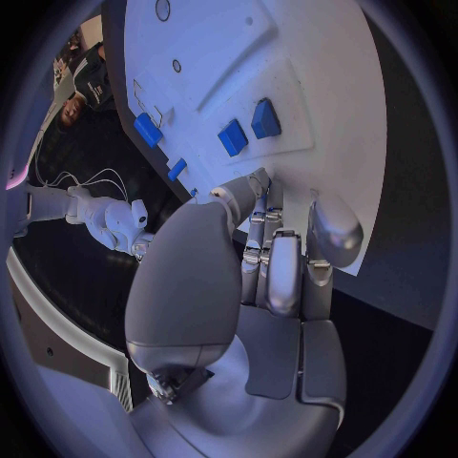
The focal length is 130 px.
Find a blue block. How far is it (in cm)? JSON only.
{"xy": [233, 137], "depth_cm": 10.0}
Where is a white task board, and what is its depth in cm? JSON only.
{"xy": [336, 143], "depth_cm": 6.4}
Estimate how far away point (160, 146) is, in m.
0.28
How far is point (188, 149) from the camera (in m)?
0.20
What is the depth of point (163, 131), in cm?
21.3
